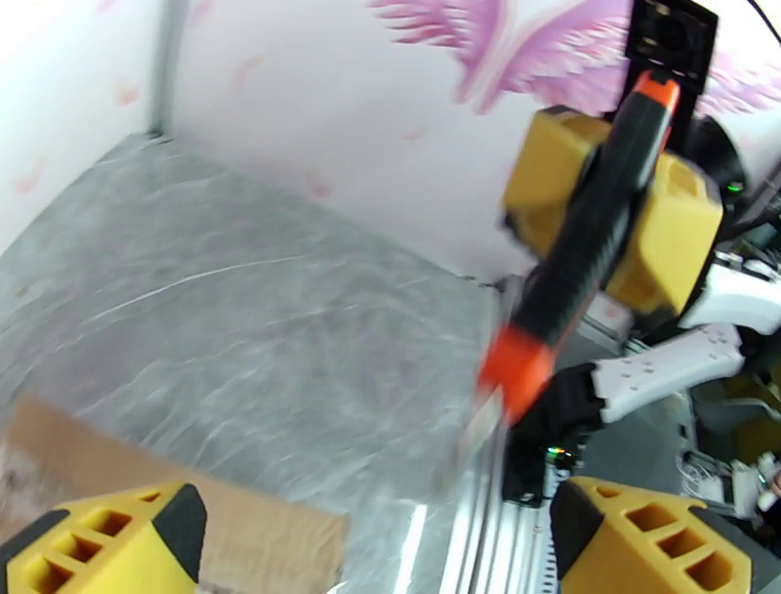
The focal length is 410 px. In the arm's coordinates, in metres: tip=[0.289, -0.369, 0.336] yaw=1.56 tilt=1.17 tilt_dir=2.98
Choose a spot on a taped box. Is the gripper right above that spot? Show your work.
Taped box: at (267, 545)
Spot straight below the gripper: (294, 544)
Offset right in the picture ~ -0.016 m
Offset up in the picture ~ -0.002 m
Picture right, in the arm's axes = (cos(yaw), sin(yaw)) = (cos(1.56), sin(1.56)) = (0.011, 1.000)
Picture up, in the arm's axes = (-sin(yaw), cos(yaw)) = (-1.000, 0.011)
Move = offset right * picture right + offset up * picture up = -0.016 * (0.011, 1.000) + (-0.002) * (-1.000, 0.011) = (0.002, -0.016) m
Goal = tip + move = (0.289, -0.369) + (0.002, -0.016) = (0.291, -0.385) m
Distance to move = sqrt(0.002**2 + (-0.016)**2) = 0.016 m
Lined up (within 0.02 m)? 0.016 < 0.02, so yes
